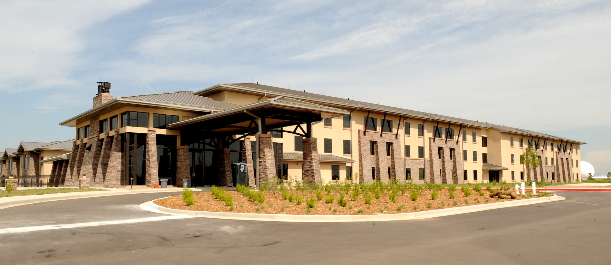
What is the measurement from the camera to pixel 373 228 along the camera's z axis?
1137 cm

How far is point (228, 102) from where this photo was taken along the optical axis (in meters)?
37.9

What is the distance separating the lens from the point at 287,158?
37531mm

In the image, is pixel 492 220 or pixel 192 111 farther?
pixel 192 111

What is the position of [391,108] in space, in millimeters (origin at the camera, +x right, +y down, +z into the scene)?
(10151, -2885, 53781)

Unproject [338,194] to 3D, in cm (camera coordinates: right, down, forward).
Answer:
(141, 269, 1977)

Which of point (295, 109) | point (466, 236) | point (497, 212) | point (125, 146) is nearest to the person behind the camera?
point (466, 236)

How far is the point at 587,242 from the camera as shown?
28.7ft

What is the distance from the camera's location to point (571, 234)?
32.1 feet

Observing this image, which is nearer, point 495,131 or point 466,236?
point 466,236

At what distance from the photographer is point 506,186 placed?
24359mm

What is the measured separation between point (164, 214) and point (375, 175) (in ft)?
110

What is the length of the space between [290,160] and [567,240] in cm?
2968

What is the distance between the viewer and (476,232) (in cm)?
1059

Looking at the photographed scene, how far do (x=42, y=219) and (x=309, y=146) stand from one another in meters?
16.2

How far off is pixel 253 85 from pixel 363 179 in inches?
541

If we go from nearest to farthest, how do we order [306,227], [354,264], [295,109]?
[354,264] → [306,227] → [295,109]

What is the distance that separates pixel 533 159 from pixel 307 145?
26638 mm

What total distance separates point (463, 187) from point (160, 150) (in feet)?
72.1

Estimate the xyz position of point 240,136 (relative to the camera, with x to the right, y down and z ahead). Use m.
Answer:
(-5.20, 0.32, 36.53)

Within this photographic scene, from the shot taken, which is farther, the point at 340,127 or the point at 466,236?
the point at 340,127

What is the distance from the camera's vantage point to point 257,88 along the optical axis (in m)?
39.3

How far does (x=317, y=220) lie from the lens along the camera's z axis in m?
13.2
